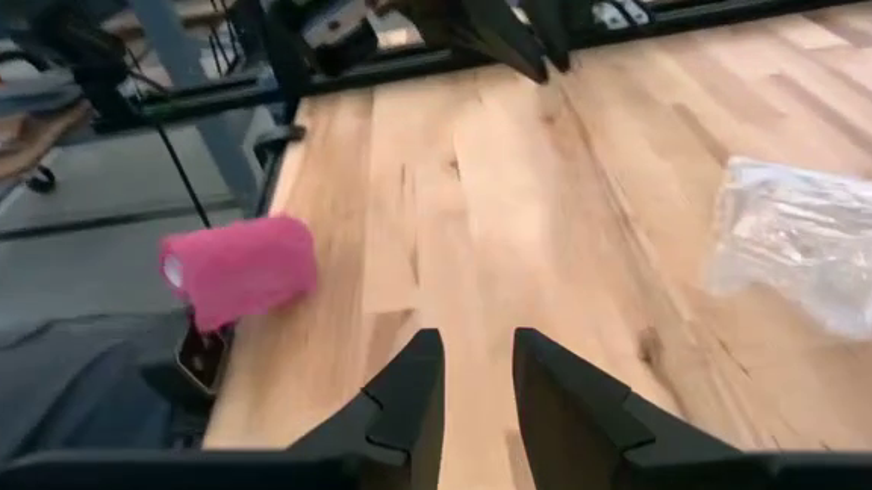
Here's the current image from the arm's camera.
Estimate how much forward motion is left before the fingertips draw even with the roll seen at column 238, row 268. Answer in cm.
21.1 centimeters

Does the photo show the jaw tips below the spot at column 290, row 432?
no

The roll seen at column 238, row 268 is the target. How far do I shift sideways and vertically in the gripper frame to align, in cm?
left: 14.3 centimeters and down: 5.9 centimeters

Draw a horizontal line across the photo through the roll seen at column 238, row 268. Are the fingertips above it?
no

